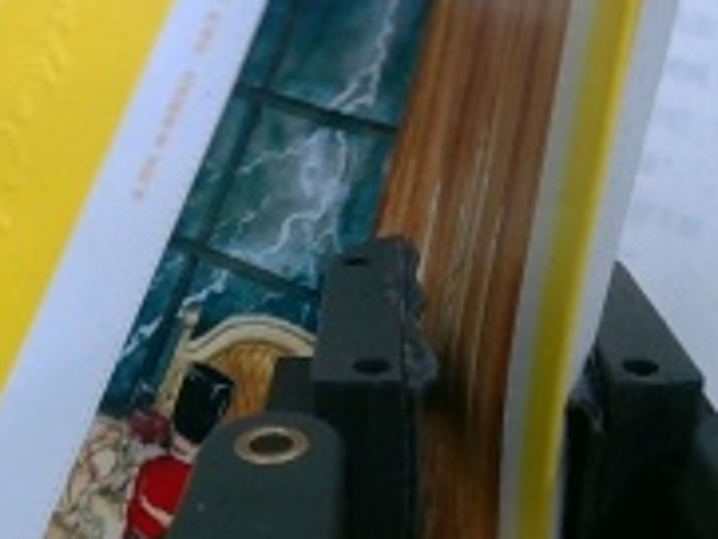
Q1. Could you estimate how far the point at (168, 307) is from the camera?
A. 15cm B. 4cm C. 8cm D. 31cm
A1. A

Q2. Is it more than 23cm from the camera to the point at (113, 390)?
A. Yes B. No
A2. B

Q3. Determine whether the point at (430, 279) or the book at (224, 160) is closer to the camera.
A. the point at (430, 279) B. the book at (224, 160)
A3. A

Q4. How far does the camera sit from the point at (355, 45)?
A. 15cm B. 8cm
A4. A

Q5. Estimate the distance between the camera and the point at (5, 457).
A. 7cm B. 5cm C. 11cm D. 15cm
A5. D

